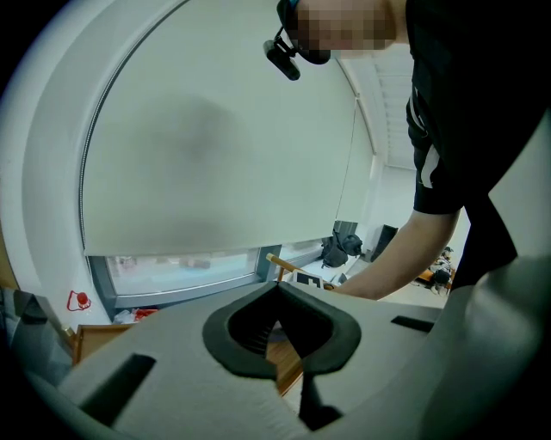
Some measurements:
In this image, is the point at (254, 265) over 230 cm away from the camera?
No
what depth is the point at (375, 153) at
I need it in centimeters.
287.2 cm
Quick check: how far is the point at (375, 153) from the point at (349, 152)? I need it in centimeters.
264.9 cm
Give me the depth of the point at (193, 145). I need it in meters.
0.350 m
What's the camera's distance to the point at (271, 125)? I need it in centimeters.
53.2 cm
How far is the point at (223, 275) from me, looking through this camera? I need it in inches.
32.7 in
